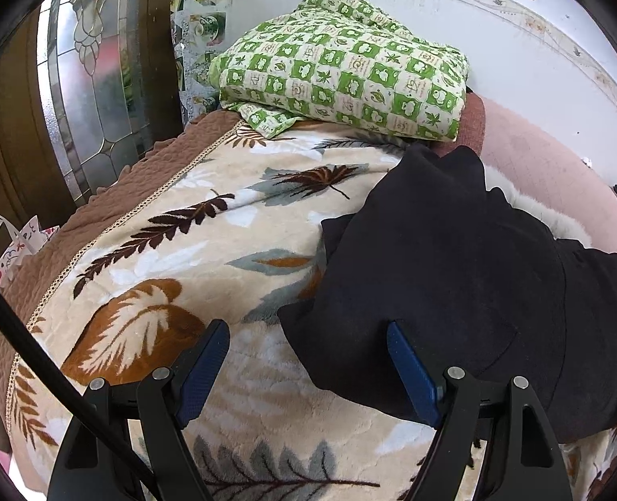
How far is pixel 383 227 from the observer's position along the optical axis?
0.529 ft

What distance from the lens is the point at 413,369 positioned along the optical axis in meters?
0.08

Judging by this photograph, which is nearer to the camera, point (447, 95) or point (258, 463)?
point (258, 463)

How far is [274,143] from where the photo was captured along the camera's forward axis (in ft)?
1.37

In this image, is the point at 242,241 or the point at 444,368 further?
the point at 242,241

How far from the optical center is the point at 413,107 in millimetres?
308

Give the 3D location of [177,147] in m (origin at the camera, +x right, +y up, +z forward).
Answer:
(-0.246, 0.197, 0.391)

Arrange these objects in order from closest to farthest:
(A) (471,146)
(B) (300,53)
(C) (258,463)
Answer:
(C) (258,463) → (B) (300,53) → (A) (471,146)

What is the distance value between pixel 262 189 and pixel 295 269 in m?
0.13

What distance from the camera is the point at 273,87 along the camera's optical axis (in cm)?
38.2

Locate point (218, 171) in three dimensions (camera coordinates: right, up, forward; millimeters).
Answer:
(-143, 126, 359)

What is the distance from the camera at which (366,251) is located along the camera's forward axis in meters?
0.15

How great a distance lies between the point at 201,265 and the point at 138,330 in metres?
0.09

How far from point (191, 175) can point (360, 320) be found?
1.140 ft

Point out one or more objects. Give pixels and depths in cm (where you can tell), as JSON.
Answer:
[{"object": "glass-panelled wooden door", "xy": [83, 90]}, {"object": "black garment", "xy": [463, 278]}, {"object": "folded green checked cloth", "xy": [351, 70], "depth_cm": 31.5}]

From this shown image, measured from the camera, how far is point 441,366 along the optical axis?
0.07 m

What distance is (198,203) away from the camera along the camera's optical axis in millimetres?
303

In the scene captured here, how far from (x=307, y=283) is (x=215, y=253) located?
100mm
